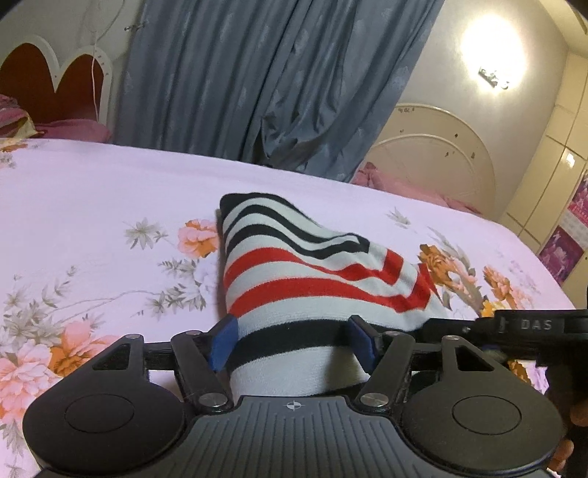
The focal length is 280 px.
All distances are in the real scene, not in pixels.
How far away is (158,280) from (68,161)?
318mm

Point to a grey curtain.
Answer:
(257, 81)

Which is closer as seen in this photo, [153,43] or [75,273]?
[75,273]

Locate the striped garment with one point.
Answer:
(312,279)

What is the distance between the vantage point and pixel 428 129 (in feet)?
4.960

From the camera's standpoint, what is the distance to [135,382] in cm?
6.1

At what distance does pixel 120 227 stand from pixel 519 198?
9.742ft

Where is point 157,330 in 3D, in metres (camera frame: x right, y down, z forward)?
(-0.104, 0.057, 0.182)

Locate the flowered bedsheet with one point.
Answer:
[92, 206]

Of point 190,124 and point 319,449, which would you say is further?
point 190,124

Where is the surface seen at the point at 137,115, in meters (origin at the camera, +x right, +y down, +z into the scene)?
(-0.816, -0.723, 1.118)

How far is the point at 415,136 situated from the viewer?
60.40 inches

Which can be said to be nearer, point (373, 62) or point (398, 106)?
point (373, 62)

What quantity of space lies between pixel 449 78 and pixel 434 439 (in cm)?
198.7

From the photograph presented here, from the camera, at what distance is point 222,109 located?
4.039 ft

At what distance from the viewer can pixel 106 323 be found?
0.169m

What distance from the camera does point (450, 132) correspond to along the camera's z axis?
60.66 inches

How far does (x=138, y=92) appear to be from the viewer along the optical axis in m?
1.043

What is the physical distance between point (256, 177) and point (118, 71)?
50.80 inches

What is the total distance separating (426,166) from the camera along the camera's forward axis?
1680mm
